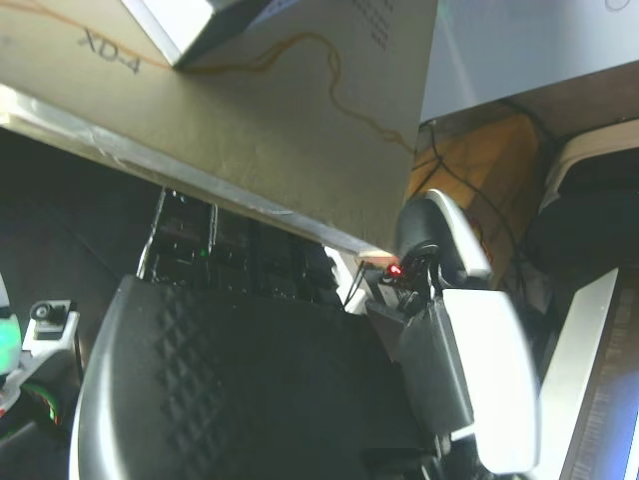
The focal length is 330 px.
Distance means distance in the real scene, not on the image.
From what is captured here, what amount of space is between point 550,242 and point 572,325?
0.561 feet

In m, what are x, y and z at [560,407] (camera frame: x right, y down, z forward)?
(0.369, 0.229, 0.517)

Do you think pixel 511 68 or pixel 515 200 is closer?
pixel 511 68

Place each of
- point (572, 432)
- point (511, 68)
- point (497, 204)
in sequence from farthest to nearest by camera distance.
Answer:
1. point (497, 204)
2. point (572, 432)
3. point (511, 68)

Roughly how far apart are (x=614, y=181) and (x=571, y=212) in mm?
79

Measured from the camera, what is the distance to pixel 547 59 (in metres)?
0.240

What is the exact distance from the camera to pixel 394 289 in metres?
0.571

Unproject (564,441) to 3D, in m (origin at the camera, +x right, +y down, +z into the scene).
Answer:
(0.335, 0.253, 0.458)

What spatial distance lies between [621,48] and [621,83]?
515 millimetres

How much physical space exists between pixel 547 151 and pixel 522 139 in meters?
0.081

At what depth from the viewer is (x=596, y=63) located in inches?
8.52

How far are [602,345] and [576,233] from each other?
210 mm

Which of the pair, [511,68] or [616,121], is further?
[616,121]

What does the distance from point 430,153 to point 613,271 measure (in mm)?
463

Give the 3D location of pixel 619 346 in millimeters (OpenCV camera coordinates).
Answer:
(445, 126, 493)

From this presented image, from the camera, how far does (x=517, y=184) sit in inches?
26.29

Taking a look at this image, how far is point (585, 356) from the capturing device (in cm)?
53.8

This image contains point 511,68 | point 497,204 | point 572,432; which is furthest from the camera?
point 497,204

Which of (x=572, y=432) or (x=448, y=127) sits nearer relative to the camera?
(x=572, y=432)

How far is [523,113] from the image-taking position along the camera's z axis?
0.726 m

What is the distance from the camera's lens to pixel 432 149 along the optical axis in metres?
0.852

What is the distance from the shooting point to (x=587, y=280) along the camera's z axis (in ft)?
2.217

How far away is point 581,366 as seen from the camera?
1.754 ft
